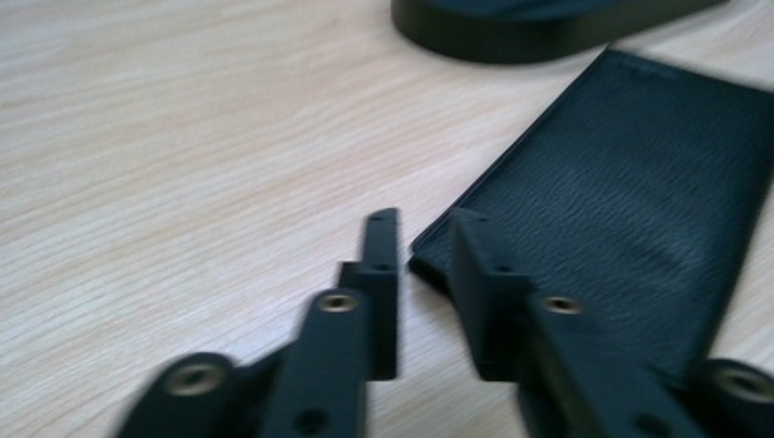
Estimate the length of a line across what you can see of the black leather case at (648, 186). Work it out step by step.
Real span ~ 10.1 cm
Endpoints: (545, 113), (743, 253)
Span in pixels = sqrt((743 - 545)**2 + (253 - 113)**2) = 242 px
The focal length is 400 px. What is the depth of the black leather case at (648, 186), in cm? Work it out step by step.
Distance = focal length * real span / span in pixels = 400 * 10.1 / 242 = 16.7 cm
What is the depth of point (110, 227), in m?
0.171
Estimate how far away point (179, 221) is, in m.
0.172
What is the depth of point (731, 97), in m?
0.198
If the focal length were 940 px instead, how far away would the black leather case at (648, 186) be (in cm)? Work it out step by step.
Distance = focal length * real span / span in pixels = 940 * 10.1 / 242 = 39.2 cm
